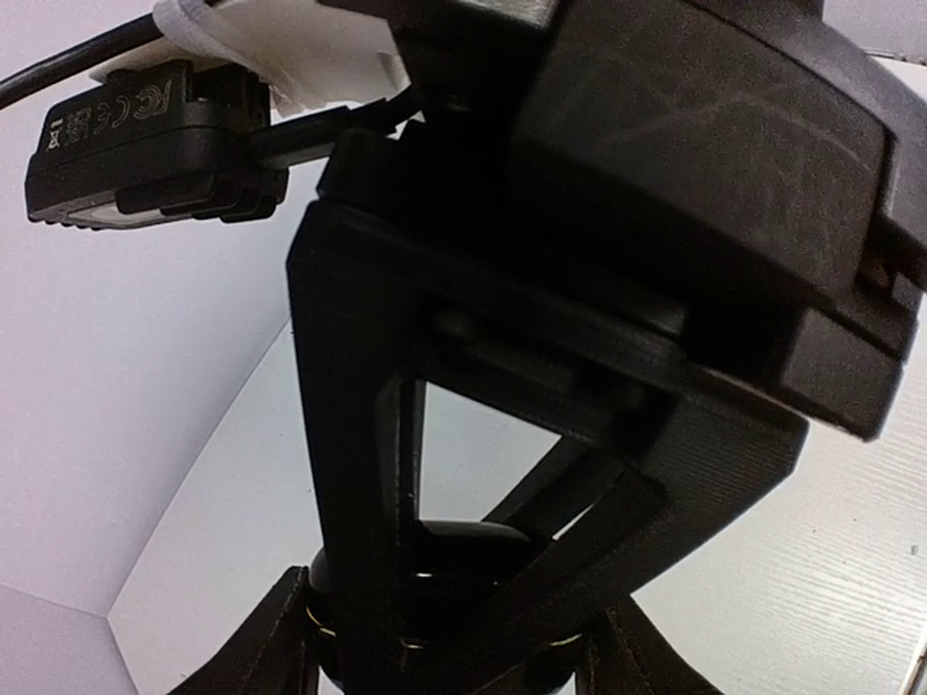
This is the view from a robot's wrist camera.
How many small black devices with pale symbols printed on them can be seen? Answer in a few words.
Just one.
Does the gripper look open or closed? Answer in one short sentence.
The gripper looks closed or nearly closed, with its fingers coming together near the bottom of the picture.
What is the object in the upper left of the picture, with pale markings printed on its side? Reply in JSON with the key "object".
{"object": "small black plastic device"}
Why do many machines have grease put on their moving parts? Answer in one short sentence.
Grease cuts down friction and wear where parts rub together.
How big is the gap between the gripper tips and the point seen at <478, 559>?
1.9 cm.
